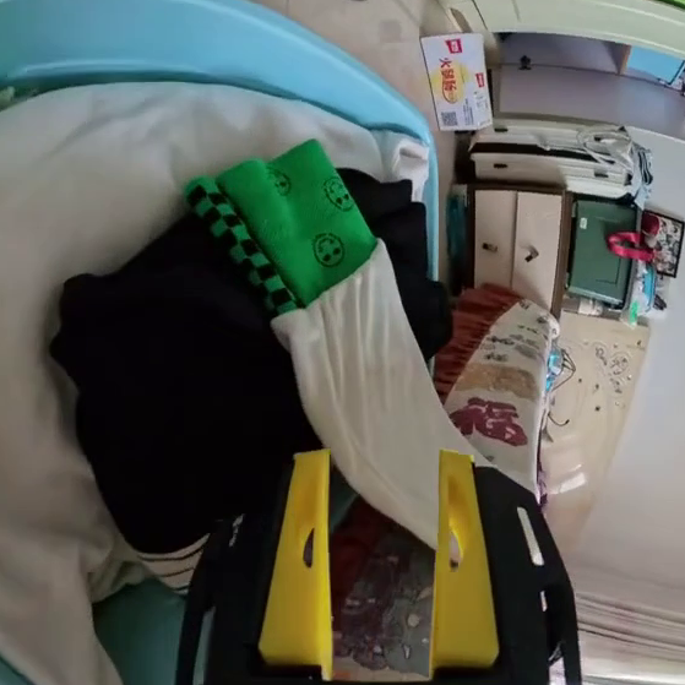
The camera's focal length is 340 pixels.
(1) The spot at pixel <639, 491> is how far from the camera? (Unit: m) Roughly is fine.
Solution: It's about 2.2 metres away.
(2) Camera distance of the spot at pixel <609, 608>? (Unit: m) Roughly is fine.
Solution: Roughly 1.9 metres.
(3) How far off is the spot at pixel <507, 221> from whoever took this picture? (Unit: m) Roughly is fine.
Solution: I'd say 1.8 metres.
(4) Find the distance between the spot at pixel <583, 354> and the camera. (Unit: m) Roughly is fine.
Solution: The depth is 2.2 metres.
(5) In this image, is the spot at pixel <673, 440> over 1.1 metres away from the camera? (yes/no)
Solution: yes
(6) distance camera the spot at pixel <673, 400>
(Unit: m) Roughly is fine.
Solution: The depth is 2.0 metres.
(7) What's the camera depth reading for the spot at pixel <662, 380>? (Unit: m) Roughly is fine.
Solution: Approximately 2.0 metres.
